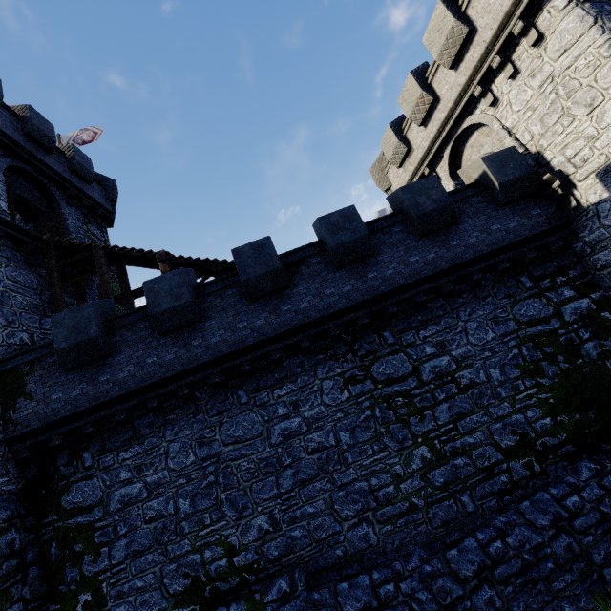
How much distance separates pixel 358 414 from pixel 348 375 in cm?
118

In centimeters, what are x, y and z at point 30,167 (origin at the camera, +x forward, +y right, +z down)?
(1456, -1313, -658)

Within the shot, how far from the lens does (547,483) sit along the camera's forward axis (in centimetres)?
841

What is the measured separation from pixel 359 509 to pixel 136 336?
27.7ft

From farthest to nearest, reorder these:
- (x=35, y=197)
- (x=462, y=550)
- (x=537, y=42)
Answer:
(x=35, y=197) > (x=537, y=42) > (x=462, y=550)

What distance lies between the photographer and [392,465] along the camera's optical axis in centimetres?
880

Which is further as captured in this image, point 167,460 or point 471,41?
point 471,41

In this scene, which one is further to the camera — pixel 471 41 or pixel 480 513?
pixel 471 41

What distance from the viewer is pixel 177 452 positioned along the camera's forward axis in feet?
30.2

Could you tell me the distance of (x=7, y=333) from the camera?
10.4 metres

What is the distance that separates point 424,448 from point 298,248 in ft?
23.9

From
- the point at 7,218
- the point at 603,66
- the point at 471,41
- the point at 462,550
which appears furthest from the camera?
the point at 7,218

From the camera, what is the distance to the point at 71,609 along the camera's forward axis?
8203mm

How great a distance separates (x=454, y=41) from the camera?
36.7ft

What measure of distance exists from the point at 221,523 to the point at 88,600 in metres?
3.97

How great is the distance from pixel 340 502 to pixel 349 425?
207cm

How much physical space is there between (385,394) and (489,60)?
1205 cm

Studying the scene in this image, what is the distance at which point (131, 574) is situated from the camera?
8.37 metres

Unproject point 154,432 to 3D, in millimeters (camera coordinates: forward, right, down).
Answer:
(9391, -4651, 3918)

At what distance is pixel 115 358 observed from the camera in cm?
961

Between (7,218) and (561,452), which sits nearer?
(561,452)

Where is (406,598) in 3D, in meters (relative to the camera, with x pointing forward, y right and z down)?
(7.44, 2.45, 7.13)

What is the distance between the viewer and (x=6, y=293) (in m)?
11.0
